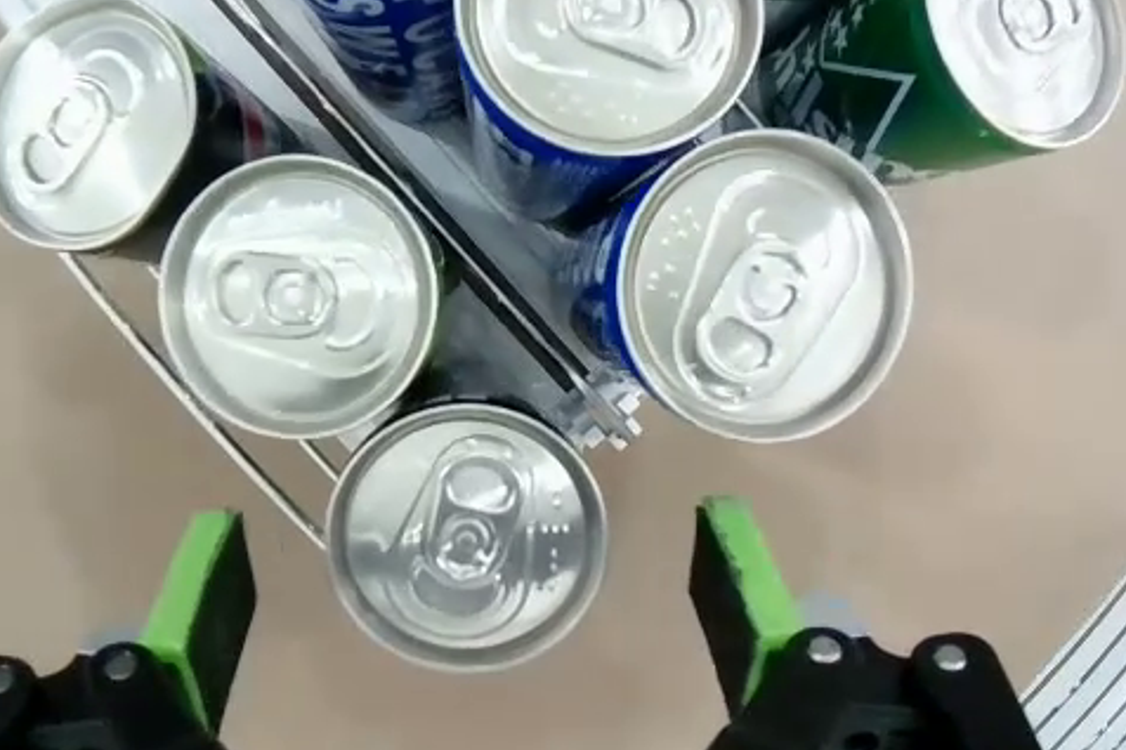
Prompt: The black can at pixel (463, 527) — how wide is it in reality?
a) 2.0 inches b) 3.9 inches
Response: a)

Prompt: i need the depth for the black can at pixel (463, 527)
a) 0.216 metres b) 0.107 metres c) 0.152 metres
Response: c)

